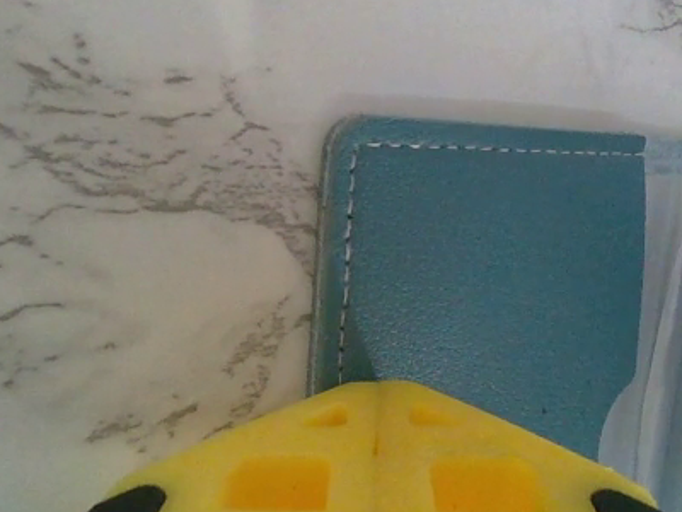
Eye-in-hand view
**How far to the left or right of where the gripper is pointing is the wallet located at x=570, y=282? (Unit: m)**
0.032 meters to the right

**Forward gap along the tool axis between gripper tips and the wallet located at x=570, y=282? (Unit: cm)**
2.4 centimeters

